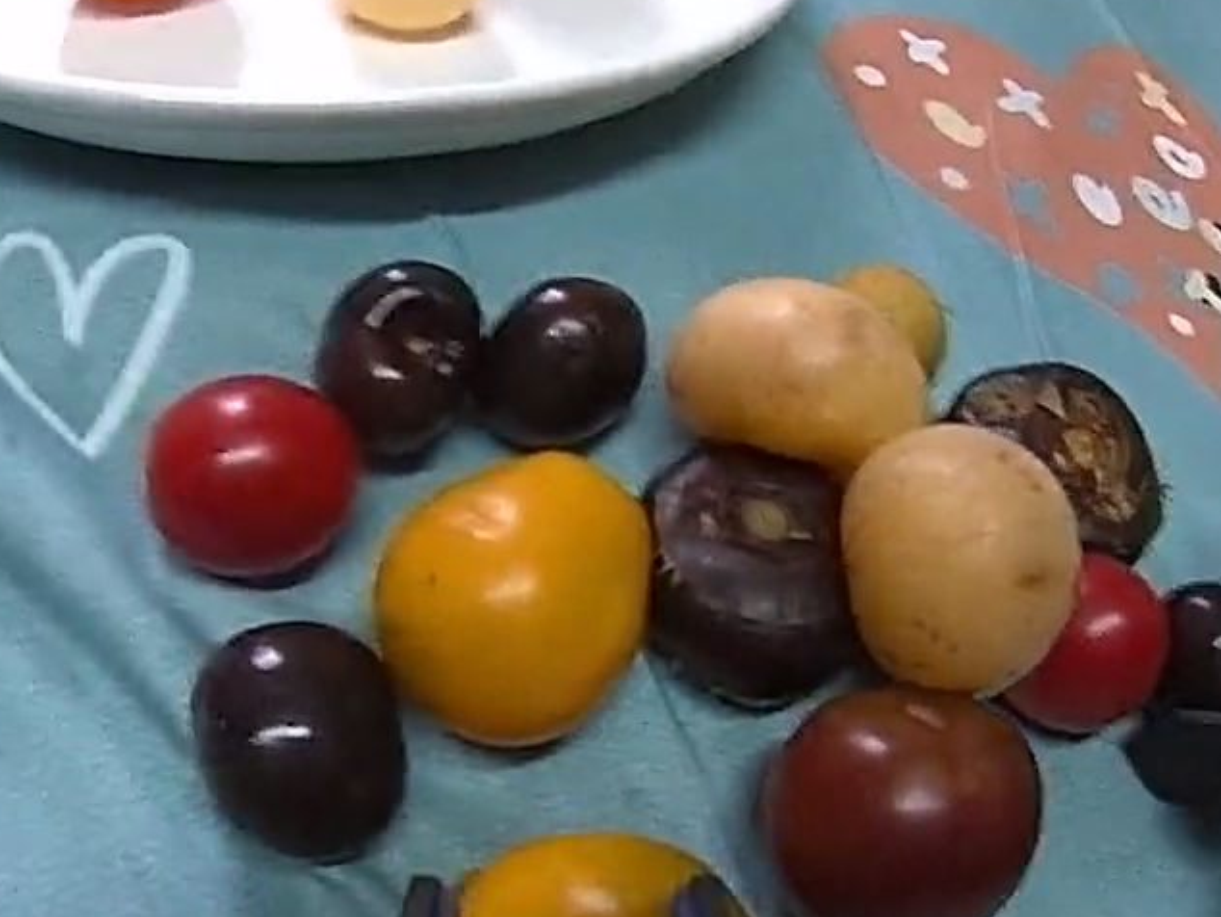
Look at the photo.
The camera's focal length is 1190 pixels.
**If the fingers spread to 0.06 metres, is the dark fruit at [293, 702] narrow enough for them?
1: No 2: Yes**
2

**Which lateral direction should the dark fruit at [293, 702] be displaced in so that it is horizontally centred in the frame, the camera remaining stationary?
1: right 2: left**
1

